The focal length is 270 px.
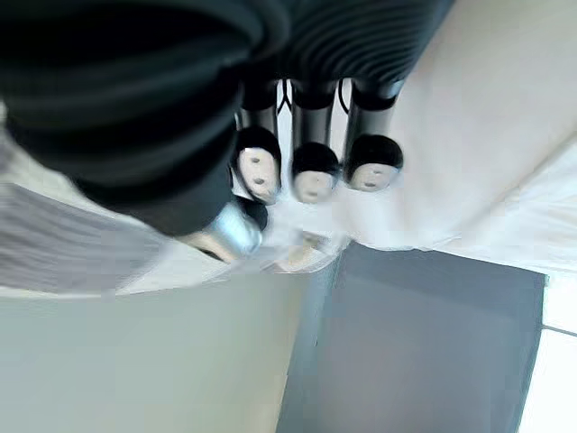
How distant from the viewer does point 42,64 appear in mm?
44

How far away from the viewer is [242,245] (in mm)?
112

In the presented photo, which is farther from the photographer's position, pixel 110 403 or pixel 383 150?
pixel 110 403

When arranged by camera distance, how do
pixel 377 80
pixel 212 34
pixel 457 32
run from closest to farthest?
1. pixel 212 34
2. pixel 377 80
3. pixel 457 32

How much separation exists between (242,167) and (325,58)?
0.05 m

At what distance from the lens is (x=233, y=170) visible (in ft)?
0.38

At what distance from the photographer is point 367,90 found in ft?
0.31

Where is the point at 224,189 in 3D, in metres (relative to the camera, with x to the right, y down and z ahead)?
(-0.017, -0.011, 0.079)

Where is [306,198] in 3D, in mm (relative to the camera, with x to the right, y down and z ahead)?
(11, -13, 124)

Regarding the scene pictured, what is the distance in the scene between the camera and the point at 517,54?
182mm

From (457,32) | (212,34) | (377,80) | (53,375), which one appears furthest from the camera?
(53,375)

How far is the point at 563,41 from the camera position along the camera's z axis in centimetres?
16.5

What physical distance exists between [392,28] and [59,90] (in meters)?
0.07

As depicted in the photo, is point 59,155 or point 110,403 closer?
point 59,155

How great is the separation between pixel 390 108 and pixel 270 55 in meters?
0.06

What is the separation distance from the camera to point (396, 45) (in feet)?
0.24

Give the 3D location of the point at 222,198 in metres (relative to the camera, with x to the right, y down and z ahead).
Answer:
(-0.018, -0.009, 0.082)

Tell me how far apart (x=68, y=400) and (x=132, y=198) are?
762 mm

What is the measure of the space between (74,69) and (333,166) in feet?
0.29

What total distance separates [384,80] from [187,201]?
7.2cm

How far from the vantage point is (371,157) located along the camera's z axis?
107mm

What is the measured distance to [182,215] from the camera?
0.08m

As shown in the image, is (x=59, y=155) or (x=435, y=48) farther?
(x=435, y=48)
